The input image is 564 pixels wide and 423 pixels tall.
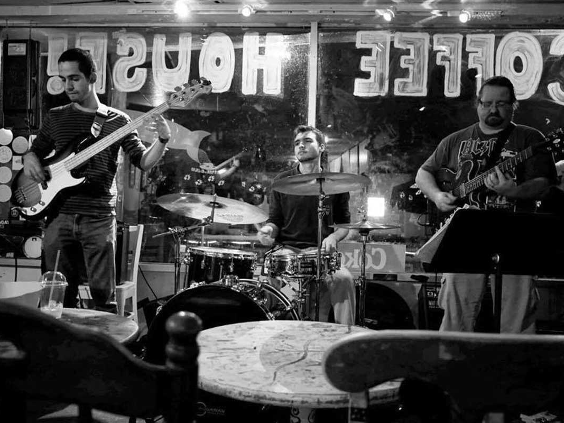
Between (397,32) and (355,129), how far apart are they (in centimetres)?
103

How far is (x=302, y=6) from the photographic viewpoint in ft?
16.3

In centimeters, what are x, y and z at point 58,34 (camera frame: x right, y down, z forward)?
(-235, -187, 541)

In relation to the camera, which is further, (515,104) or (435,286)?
(435,286)

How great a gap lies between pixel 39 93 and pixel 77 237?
2762 millimetres

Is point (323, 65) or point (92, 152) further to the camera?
point (323, 65)

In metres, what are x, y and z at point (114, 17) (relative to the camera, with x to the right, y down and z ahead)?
(-1.70, -1.97, 5.22)

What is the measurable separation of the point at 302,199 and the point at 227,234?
1108 millimetres

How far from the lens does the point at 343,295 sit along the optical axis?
385 centimetres

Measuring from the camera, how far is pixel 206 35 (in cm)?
525

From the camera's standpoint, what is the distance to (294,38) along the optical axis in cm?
516

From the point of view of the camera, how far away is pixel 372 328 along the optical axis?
4391 mm

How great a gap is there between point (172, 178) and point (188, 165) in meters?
0.21

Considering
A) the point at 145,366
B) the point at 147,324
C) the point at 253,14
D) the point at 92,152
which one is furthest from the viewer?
the point at 253,14

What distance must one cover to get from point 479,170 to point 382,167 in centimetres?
171

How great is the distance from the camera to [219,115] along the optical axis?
17.1 feet

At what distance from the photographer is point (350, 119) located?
510cm

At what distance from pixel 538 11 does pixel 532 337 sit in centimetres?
499

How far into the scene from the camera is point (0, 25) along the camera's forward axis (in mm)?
5409

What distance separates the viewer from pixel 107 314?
2.09 meters

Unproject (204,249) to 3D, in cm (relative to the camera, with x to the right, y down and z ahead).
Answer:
(-54, 27, 361)

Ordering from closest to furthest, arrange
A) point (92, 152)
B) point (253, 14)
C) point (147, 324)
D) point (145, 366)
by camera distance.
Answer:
point (145, 366), point (92, 152), point (147, 324), point (253, 14)

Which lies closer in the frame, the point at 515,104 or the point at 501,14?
the point at 515,104
